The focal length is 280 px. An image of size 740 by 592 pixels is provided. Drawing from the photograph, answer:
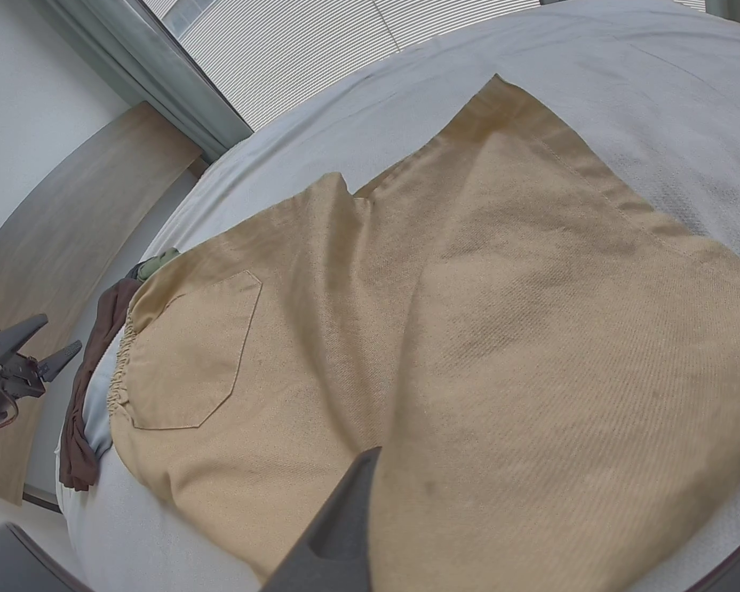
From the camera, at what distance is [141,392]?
17.4 centimetres

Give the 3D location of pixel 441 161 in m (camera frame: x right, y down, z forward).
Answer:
(0.053, -0.103, 0.196)

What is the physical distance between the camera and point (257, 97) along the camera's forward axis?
1.013 metres

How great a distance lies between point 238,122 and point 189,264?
1163 millimetres

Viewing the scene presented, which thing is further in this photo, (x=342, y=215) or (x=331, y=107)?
(x=331, y=107)

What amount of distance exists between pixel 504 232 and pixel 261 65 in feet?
4.261

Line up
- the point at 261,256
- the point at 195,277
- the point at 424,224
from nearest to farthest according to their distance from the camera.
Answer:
the point at 424,224, the point at 261,256, the point at 195,277

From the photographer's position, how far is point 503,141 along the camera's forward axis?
0.172 metres

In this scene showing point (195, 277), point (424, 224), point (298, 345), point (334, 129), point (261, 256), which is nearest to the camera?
point (298, 345)

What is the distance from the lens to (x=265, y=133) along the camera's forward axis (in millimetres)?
863

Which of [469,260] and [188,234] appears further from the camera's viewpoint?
[188,234]

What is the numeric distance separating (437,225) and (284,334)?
116 millimetres

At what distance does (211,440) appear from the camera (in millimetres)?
144

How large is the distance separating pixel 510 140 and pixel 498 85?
0.047 meters

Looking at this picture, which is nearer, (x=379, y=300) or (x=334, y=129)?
(x=379, y=300)

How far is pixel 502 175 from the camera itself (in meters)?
0.151

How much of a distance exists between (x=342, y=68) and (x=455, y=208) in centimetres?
114.9

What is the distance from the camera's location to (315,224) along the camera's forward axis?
17.4 cm

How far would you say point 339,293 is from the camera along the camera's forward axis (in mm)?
154

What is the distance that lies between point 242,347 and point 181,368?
0.056 m

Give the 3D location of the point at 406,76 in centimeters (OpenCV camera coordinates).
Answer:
(6.2, -41.5, 43.9)

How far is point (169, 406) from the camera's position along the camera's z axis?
0.528 ft

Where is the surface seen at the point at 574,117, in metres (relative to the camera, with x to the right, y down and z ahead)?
(0.153, -0.138, 0.156)
